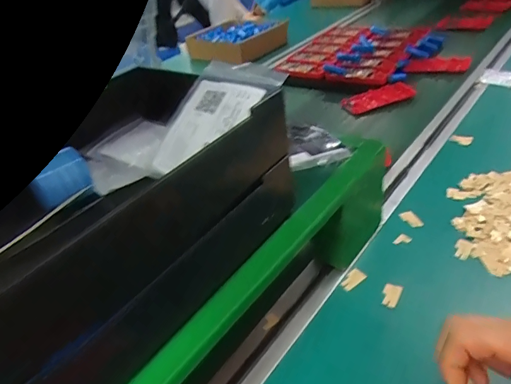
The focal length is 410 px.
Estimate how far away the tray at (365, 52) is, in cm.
97.7
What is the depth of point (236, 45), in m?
1.102
